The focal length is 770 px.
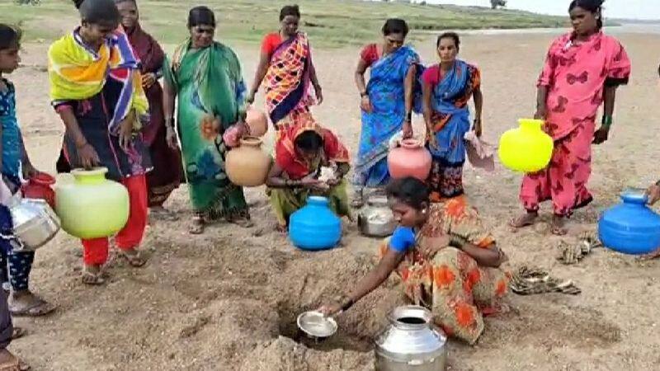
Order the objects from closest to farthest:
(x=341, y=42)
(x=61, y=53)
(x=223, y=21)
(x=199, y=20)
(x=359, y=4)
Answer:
(x=61, y=53) → (x=199, y=20) → (x=341, y=42) → (x=223, y=21) → (x=359, y=4)

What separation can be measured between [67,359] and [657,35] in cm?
3241

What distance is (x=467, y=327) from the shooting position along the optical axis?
3627 millimetres

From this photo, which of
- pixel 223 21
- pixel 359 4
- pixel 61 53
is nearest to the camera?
pixel 61 53

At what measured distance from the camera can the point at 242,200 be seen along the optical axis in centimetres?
562

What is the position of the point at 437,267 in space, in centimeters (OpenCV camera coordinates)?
(51, 39, 360)

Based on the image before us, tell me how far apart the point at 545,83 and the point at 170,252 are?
280 centimetres

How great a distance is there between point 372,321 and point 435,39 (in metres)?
24.5

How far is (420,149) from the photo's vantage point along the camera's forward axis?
5.41 metres

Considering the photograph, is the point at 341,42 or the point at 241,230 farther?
the point at 341,42

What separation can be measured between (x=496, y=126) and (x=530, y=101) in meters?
2.59

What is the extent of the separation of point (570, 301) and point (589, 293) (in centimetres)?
17

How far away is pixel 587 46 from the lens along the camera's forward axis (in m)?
5.08

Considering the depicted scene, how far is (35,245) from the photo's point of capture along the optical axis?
3594 millimetres

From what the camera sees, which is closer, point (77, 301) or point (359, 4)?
point (77, 301)

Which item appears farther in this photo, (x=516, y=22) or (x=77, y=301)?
(x=516, y=22)

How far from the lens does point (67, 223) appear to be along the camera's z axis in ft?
12.7

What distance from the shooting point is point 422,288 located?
376cm

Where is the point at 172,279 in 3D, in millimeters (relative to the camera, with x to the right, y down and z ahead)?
(-918, 547, 4484)

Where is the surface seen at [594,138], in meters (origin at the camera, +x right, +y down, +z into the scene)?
(1.84, -0.33, 5.35)

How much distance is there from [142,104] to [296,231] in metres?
1.25

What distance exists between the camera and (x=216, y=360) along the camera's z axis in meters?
3.49

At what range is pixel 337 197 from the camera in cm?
535
